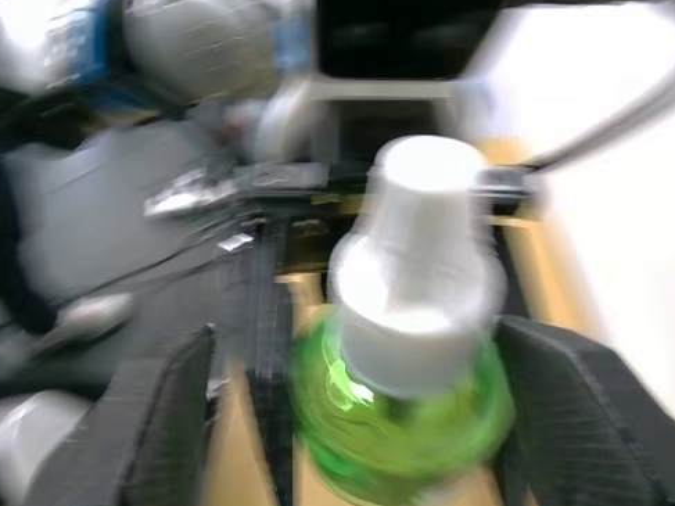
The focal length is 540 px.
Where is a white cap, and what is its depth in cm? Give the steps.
Position in the image: (416, 272)
Edges: (397, 140), (434, 392)
Span in pixels = √((434 − 397)² + (392 − 140)²) = 255 px
Physical span ≈ 4.2 cm
Distance = focal length × physical span / span in pixels = 540 × 4.2 / 255 = 8.9 cm
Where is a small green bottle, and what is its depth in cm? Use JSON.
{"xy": [401, 397], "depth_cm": 9.5}
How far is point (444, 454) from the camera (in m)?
0.100
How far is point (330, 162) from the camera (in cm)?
15.4
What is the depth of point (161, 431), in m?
0.070
